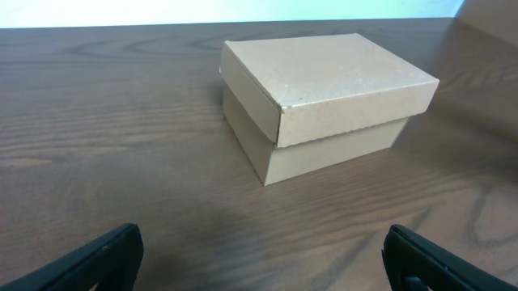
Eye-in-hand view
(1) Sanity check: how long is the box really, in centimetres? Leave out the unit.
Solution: 23.8
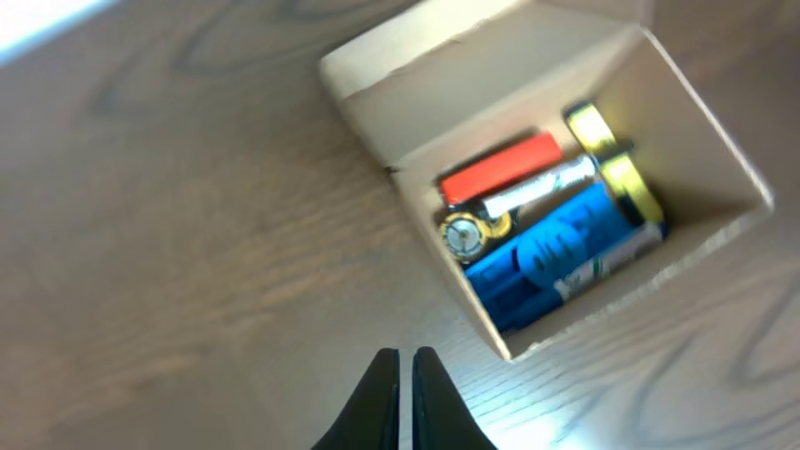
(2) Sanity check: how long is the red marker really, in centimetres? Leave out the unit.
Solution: 10.2
